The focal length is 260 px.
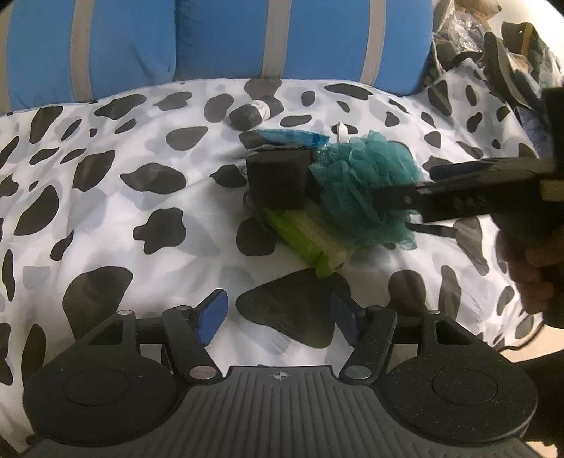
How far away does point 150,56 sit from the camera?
1.200 ft

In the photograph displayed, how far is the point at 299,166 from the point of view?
0.244 m

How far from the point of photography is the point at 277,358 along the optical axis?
204mm

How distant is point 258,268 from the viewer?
0.820 ft

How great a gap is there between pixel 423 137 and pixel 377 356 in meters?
0.503

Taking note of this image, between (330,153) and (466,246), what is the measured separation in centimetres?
23.0

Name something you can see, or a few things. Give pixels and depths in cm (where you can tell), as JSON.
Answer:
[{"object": "cow-print bedspread", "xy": [105, 197], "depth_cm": 25.6}, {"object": "teal mesh bath pouf", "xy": [366, 190]}, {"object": "green-and-cream sponge", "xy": [306, 240], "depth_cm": 25.0}, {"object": "blue cloth", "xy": [289, 137], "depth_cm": 28.2}, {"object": "black sponge block", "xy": [278, 179], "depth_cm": 24.0}, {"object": "white label", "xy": [264, 110], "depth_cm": 38.2}]

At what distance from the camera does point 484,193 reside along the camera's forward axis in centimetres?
11.3

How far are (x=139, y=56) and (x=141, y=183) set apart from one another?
0.294 metres

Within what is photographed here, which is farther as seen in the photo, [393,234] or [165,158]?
[165,158]

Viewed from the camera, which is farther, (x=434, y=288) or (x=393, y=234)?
(x=434, y=288)

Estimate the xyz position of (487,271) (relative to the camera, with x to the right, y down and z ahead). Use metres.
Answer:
(0.288, 0.050, 0.276)

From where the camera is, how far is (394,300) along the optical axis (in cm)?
24.7

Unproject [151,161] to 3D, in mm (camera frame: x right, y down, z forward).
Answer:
(-169, -97, 307)

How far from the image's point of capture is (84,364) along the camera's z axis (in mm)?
51

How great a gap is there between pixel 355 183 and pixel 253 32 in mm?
402

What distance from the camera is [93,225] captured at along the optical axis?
9.21 inches

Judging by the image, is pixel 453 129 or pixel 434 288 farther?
pixel 453 129
